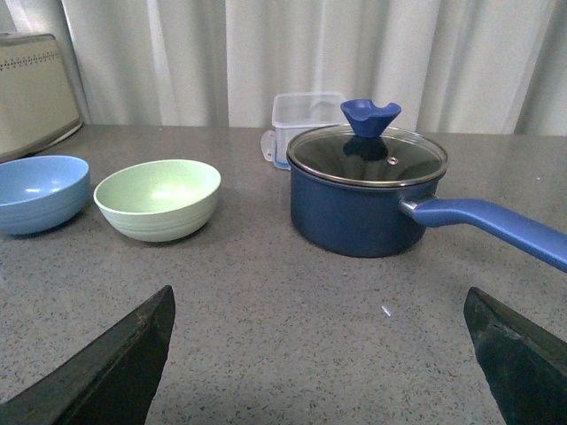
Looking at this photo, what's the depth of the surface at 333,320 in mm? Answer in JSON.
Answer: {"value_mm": 292}
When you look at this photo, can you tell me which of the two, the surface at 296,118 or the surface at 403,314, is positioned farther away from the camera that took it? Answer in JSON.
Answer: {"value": "surface at 296,118"}
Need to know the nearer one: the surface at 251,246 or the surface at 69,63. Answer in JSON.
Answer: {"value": "surface at 251,246"}
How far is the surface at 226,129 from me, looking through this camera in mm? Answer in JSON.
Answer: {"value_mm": 736}
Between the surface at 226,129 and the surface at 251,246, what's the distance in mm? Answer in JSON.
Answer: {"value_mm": 422}
